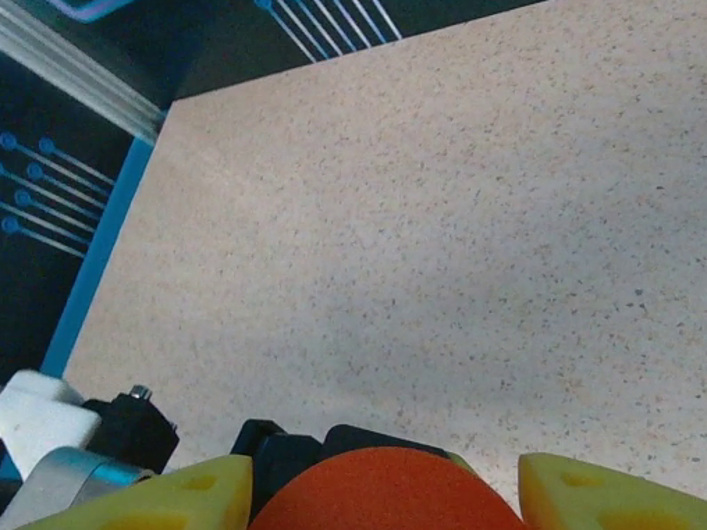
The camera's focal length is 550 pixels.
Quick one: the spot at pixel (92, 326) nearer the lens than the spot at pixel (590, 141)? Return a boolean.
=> False
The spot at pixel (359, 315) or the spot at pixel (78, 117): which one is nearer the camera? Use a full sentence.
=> Of the spot at pixel (78, 117) and the spot at pixel (359, 315), the one nearer the lens is the spot at pixel (359, 315).
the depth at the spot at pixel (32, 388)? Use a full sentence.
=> In camera coordinates, the spot at pixel (32, 388) has a depth of 5.5 inches.
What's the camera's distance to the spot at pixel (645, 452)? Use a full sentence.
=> Seen from the camera, the spot at pixel (645, 452) lies at a depth of 11.0 inches.
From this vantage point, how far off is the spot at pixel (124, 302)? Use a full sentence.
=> Relative to the camera, the spot at pixel (124, 302) sits at a depth of 24.7 inches.
